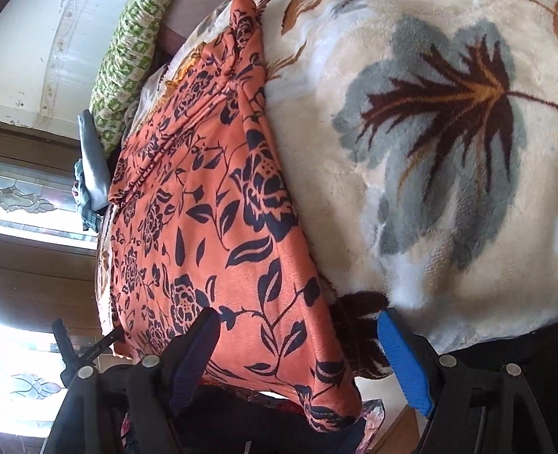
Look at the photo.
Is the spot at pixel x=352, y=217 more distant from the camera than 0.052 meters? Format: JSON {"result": true}
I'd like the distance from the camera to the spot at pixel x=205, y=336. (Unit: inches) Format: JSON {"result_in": 3.7}
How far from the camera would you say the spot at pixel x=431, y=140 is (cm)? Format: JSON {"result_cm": 9.6}
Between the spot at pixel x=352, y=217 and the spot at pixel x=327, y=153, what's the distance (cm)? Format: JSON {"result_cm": 4.2}
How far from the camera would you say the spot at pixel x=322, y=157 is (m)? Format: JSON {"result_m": 0.142}
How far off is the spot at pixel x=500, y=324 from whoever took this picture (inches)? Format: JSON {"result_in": 2.9}
